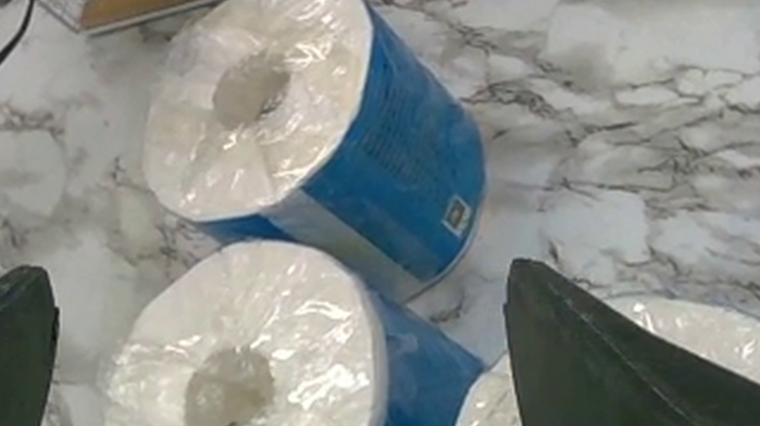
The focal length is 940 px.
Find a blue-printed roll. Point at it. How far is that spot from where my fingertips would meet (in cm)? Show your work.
Where the fingertips would meet: at (275, 288), depth ≈ 14.9 cm
Blue-printed roll: at (298, 124), depth ≈ 33.5 cm
Ahead = object depth - fingertip depth = 33.5 - 14.9 = 18.6 cm
Right of the fingertips ≈ 0.1 cm
Down from the fingertips ≈ -3.4 cm
Total distance = √(ahead² + right² + down²) = √(18.6² + 0.1² + (-3.4)²) = 18.9 cm
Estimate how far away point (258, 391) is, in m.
0.29
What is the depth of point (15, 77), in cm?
65.4
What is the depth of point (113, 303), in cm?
49.8
